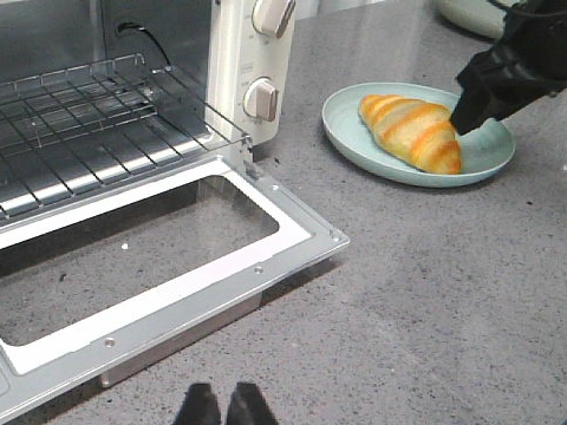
A ruler laid along the bread would read about 10.1 cm.
The distance between the lens and the bread is 59.0 cm.
